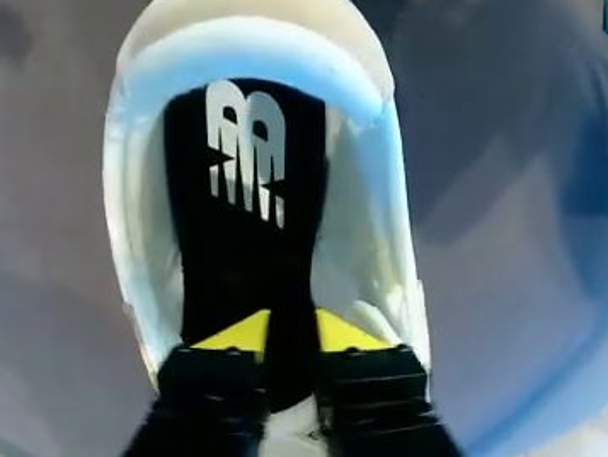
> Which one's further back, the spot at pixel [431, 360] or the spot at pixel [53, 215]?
The spot at pixel [431, 360].
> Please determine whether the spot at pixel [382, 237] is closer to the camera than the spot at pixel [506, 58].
Yes.
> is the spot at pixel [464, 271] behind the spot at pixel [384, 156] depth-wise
Yes.
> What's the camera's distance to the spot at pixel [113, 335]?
209 mm.
